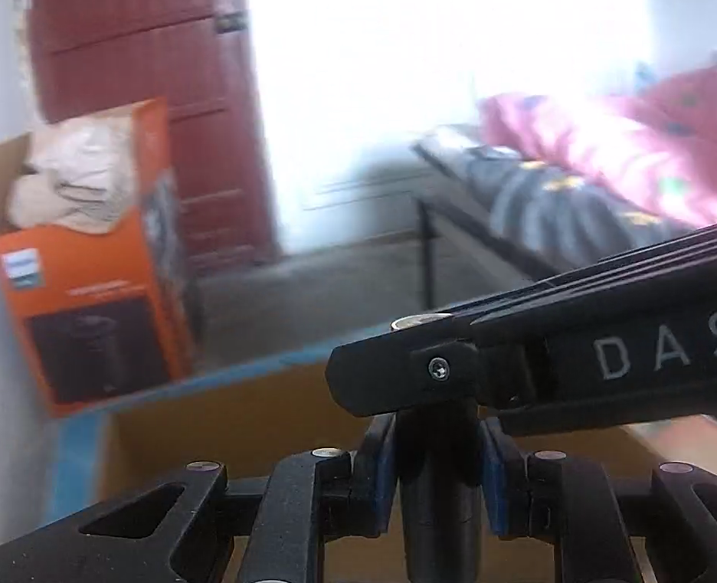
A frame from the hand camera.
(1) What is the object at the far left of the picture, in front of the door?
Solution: It is an orange cardboard carton with a dark product picture on its front.
(2) Estimate the distance from the camera to the pink blanket at pixel [653, 149]. Give it in meters.
Solution: Looks like 0.82 metres.
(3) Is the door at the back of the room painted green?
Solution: No, it is dark red.
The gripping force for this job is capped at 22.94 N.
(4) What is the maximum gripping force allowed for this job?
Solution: 22.94 N
(5) Pick the farther one: the orange box at pixel [94, 287] or the red door at pixel [132, 19].
Solution: The red door is farther.
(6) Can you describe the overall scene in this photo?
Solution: A black gripper fills the foreground, held over what looks like an open cardboard box in a room with pale walls. Behind it are a dark red door, an orange carton with pale cloth on top, and a bed with colourful bedding. The background is blurry and bright.
